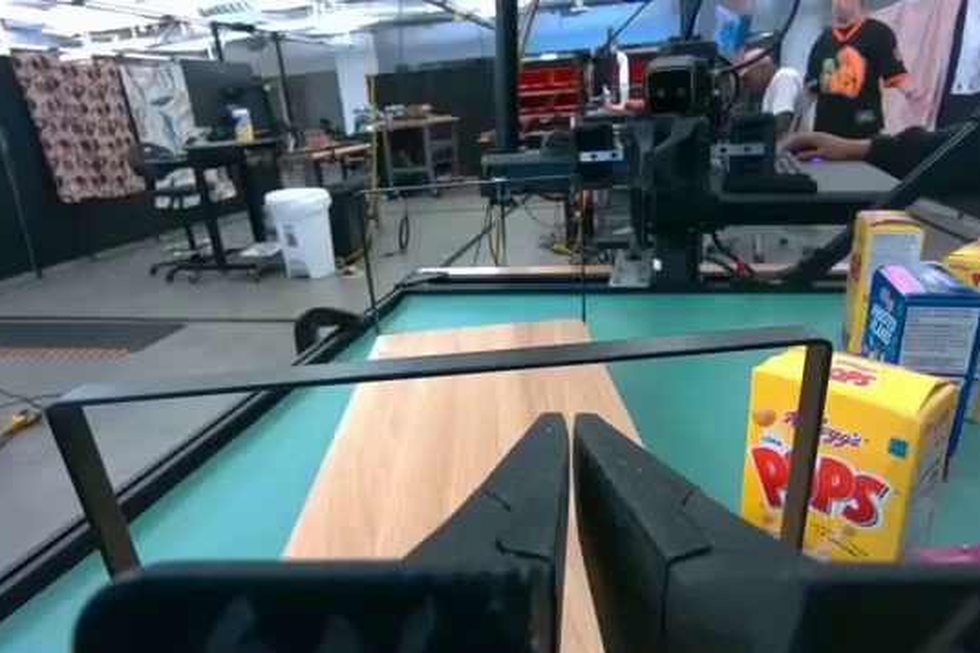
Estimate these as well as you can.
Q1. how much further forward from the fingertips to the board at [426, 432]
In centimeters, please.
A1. 24.1 centimeters.

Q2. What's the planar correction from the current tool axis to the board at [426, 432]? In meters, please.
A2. Move 0.068 meters left and 0.133 meters down.

